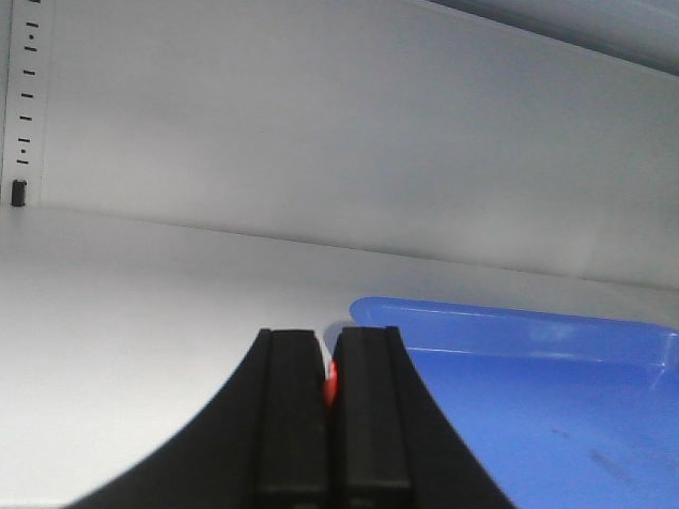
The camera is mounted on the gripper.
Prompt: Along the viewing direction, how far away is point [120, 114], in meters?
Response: Close to 0.479 meters.

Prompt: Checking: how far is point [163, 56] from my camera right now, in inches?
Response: It's roughly 18.6 inches from the lens.

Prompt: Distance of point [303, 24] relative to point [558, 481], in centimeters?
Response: Estimated: 42.5 centimeters.

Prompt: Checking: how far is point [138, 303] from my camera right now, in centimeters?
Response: It's 36.2 centimeters away.

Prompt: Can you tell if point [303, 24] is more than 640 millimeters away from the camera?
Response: No.

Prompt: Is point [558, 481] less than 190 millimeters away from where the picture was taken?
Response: No.

